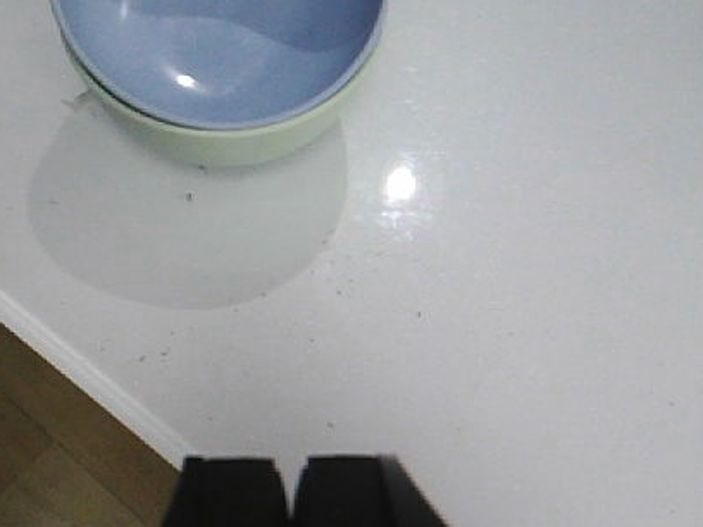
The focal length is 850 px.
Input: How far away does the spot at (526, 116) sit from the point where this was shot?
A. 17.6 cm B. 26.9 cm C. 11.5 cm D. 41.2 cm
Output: D.
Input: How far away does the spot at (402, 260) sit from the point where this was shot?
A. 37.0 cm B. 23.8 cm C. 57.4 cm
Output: A.
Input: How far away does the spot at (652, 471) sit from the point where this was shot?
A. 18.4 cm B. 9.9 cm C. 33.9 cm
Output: C.
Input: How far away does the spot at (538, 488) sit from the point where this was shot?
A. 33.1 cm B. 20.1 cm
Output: A.
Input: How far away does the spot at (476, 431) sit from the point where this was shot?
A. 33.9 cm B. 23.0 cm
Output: A.
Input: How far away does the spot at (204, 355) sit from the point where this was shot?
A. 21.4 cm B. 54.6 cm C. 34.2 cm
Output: C.
